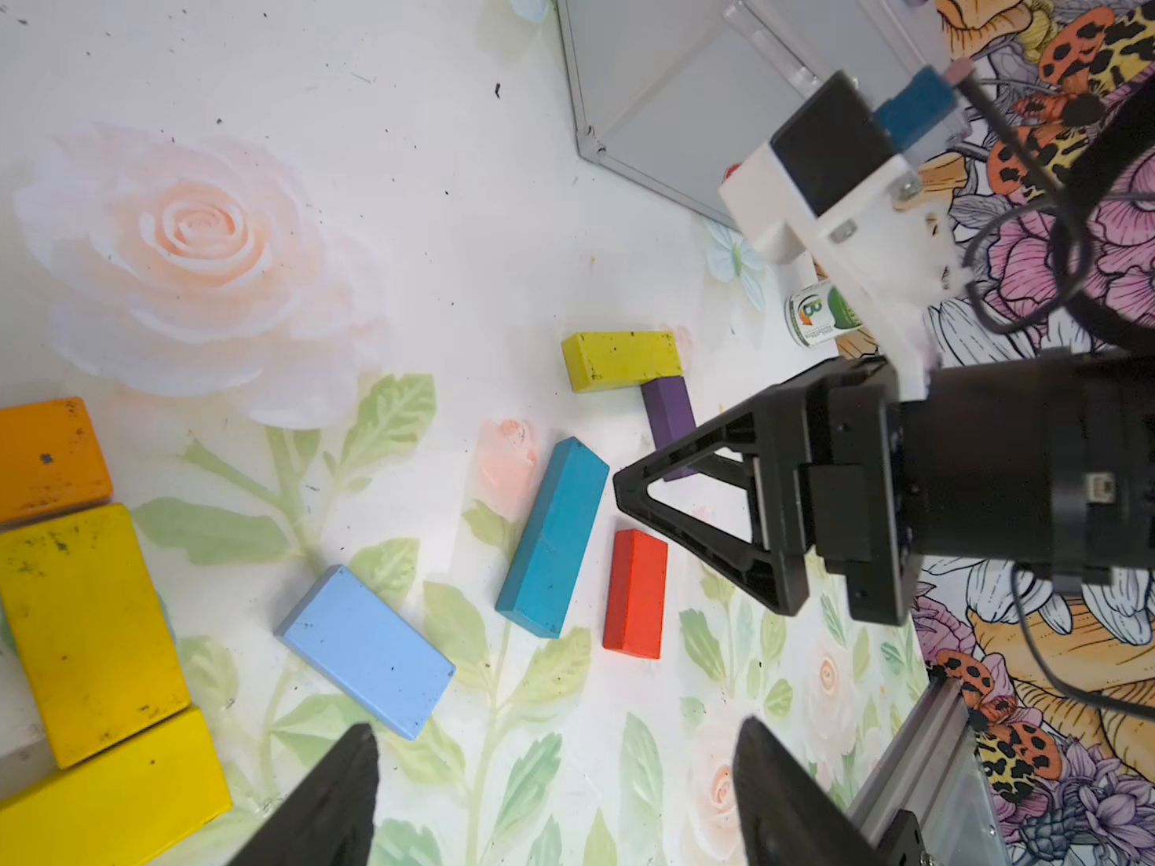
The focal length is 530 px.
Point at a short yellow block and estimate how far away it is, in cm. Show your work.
Pixel: (86, 633)
Opposite edges: (51, 521), (127, 737)
Size in pixels = sqrt((127 - 51)^2 + (737 - 521)^2) = 229 px
True size ≈ 5.9 cm
Depth = focal length * true size / size in pixels = 530 * 5.9 / 229 = 13.7 cm
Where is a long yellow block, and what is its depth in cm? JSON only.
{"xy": [62, 823], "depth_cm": 13.4}
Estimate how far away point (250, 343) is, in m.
0.198
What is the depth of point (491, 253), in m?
0.283
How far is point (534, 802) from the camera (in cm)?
23.3
